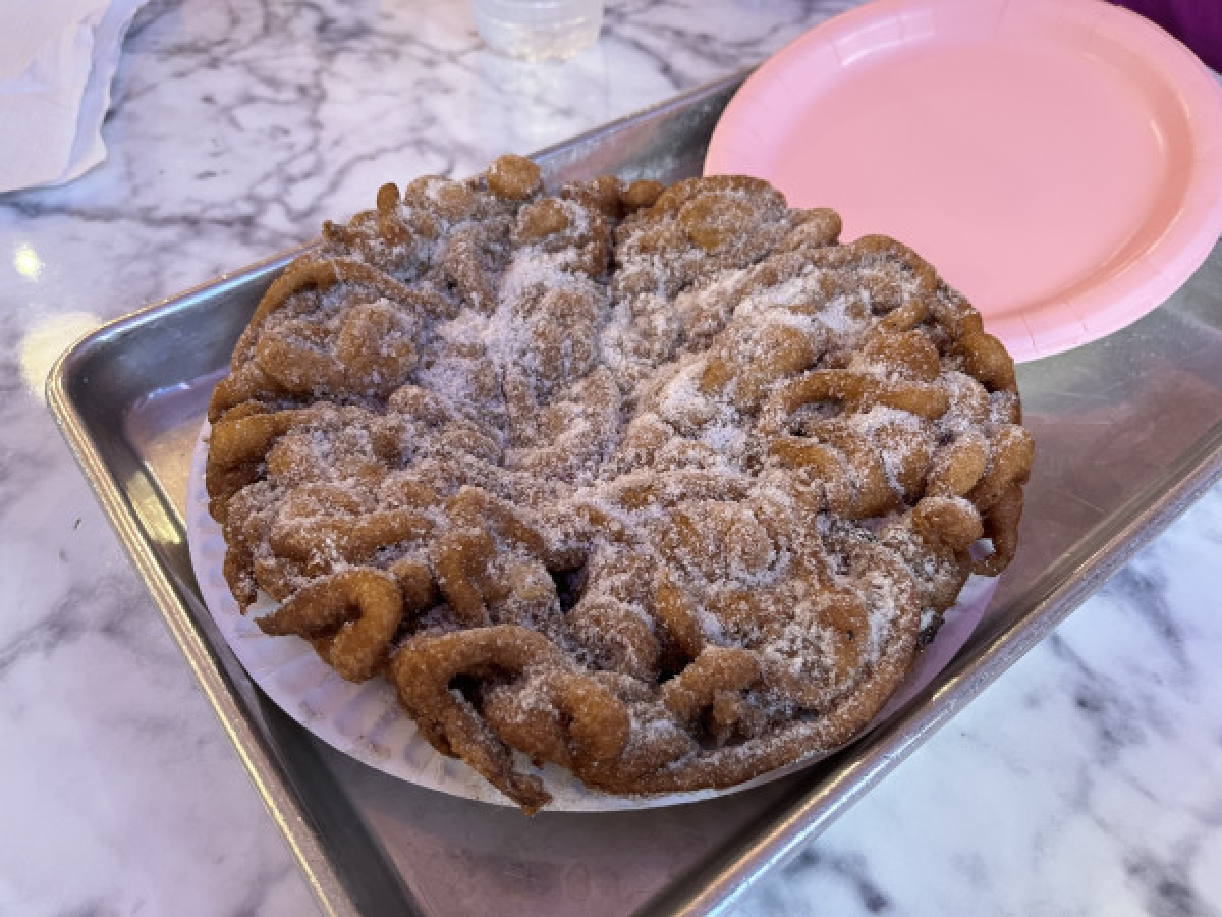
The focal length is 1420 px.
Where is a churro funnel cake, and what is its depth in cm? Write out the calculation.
Position in the image: (616, 469)
Endpoints: (212, 445), (1019, 500)
Span in pixels = √((1019 - 212)² + (500 - 445)²) = 809 px
Actual span ≈ 21.5 cm
Distance from the camera = focal length · actual span / span in pixels = 1420 · 21.5 / 809 = 37.7 cm
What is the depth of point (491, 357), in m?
0.417
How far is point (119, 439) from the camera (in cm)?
47.6
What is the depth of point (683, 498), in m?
0.374
